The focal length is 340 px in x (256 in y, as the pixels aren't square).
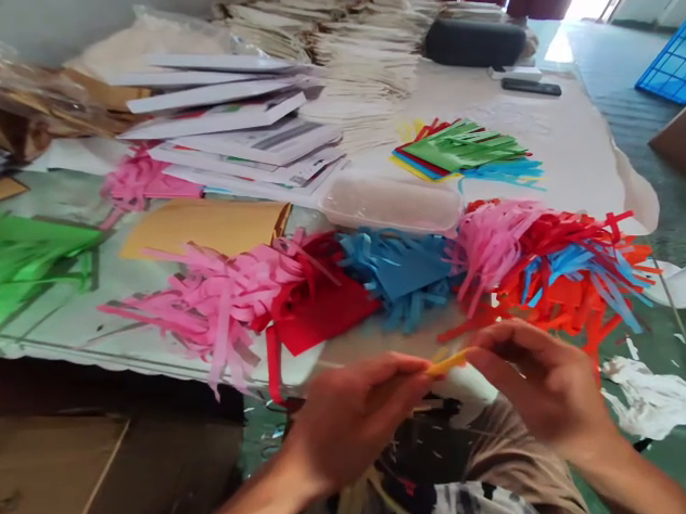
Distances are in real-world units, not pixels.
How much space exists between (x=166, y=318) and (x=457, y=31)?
118.0 centimetres

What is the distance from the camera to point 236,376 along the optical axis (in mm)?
372

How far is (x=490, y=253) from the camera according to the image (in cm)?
40.8

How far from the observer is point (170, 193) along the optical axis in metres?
0.574

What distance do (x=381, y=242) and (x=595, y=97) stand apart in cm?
335.9

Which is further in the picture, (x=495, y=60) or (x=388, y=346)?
(x=495, y=60)

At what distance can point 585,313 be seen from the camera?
1.207 feet

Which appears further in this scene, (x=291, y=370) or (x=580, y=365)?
(x=291, y=370)

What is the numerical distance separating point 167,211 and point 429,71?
0.877 metres

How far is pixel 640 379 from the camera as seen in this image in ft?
1.054

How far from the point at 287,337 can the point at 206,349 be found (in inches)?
3.19

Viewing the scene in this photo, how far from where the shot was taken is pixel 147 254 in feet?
1.528

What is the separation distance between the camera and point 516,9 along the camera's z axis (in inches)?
57.92

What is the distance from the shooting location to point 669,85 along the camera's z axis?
7.854ft

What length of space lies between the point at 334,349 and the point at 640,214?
557 mm

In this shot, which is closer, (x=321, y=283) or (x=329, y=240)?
(x=321, y=283)

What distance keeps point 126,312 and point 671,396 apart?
0.602 m

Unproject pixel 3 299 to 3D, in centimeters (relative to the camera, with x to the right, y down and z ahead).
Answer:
(-36.8, 6.0, 44.7)

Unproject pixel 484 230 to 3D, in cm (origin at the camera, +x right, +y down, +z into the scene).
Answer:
(18.1, -4.4, 40.9)

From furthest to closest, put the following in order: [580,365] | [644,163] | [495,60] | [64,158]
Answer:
[644,163] → [495,60] → [64,158] → [580,365]

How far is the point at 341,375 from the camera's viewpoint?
25.0 centimetres

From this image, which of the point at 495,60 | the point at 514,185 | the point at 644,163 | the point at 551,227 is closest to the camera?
the point at 551,227

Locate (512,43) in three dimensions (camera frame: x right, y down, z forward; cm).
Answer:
(49.7, -83.1, 89.3)
